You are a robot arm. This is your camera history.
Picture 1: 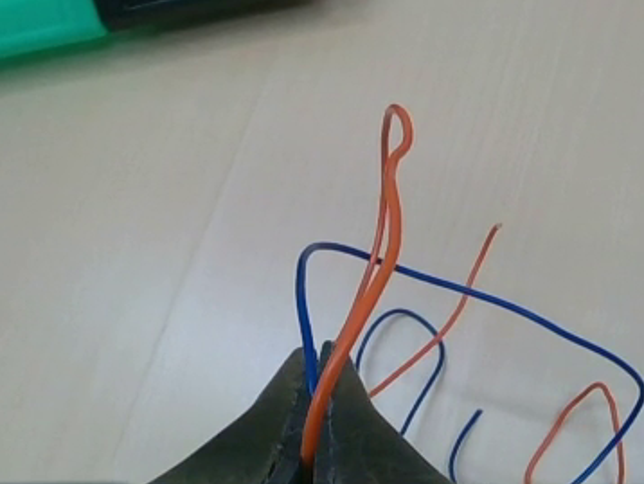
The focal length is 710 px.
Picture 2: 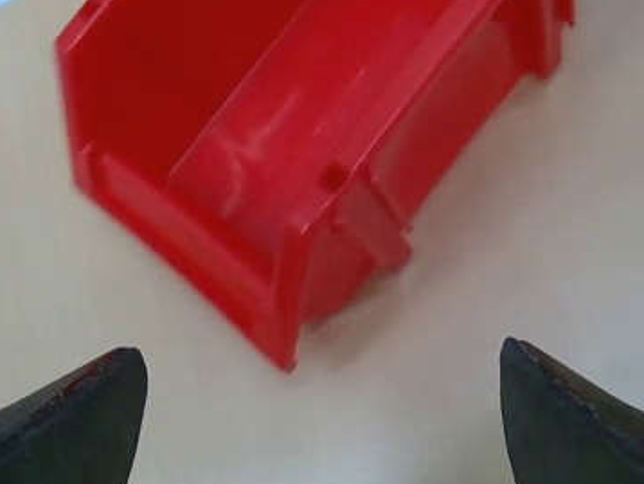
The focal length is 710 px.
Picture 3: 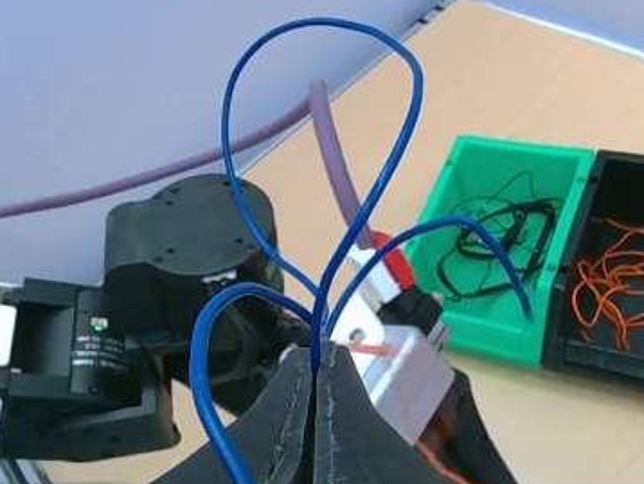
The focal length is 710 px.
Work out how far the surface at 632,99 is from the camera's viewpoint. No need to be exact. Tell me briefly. I'd say 70 centimetres.
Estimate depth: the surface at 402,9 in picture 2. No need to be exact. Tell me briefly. I'd say 30 centimetres.
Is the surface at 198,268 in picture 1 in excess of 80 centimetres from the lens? No.
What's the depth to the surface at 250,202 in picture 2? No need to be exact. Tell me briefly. I'd estimate 29 centimetres.
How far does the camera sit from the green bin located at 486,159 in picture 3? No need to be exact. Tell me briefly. The green bin located at 486,159 in picture 3 sits about 62 centimetres away.
